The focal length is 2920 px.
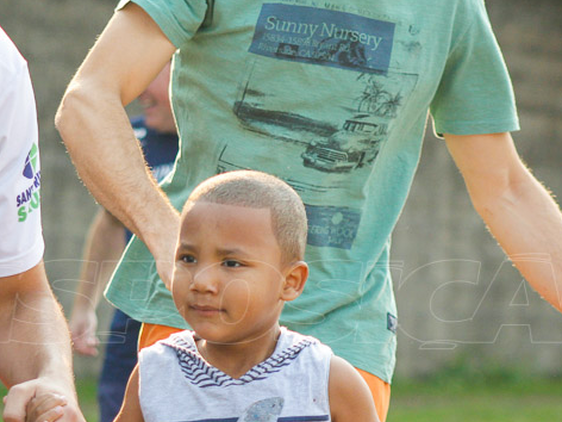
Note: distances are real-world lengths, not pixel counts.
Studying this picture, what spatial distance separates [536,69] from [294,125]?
18420 millimetres

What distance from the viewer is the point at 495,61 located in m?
7.23

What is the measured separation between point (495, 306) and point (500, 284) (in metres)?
0.74

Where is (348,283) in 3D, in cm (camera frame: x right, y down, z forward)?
(15, 17, 673)

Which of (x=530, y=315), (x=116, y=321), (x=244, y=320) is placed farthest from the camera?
(x=530, y=315)

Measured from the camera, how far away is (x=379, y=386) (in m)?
6.83

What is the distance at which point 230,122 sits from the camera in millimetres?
6636

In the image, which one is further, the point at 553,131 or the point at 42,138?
the point at 553,131

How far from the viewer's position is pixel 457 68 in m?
7.19

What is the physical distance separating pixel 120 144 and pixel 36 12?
45.5ft

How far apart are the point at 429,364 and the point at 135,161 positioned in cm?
1860

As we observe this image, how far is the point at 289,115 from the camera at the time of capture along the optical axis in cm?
663

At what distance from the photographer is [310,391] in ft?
18.8

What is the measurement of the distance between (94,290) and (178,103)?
6.96m

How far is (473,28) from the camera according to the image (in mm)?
7099

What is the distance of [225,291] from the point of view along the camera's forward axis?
562 centimetres

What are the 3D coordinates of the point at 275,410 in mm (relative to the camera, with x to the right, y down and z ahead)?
(-10, 388, 5681)

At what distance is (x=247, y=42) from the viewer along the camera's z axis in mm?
6608

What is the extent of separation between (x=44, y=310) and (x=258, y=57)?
75 centimetres

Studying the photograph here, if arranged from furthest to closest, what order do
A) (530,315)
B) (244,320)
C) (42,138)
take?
(530,315), (42,138), (244,320)

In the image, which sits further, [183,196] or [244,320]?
[183,196]

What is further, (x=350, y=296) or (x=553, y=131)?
(x=553, y=131)

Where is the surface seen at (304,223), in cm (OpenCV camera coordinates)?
(5, 3, 598)
